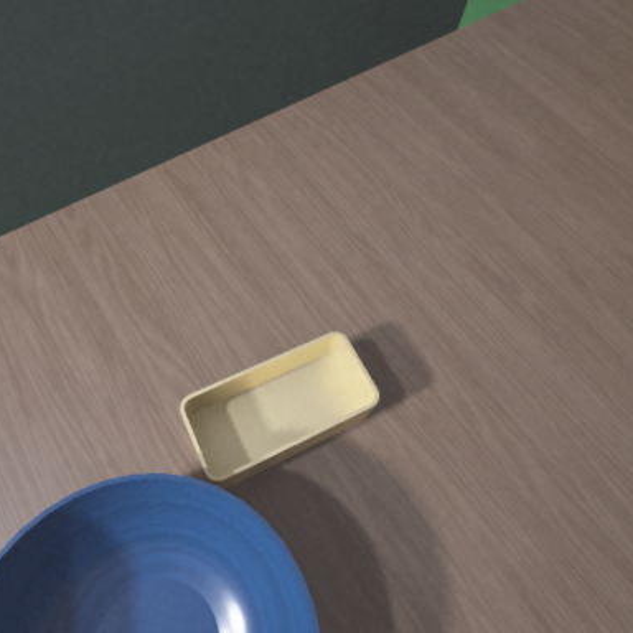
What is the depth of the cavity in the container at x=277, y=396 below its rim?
0.035 m
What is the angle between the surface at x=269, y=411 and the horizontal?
0 degrees
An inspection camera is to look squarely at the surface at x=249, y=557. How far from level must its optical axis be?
36 degrees
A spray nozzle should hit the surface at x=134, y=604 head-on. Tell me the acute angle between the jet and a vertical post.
0 degrees
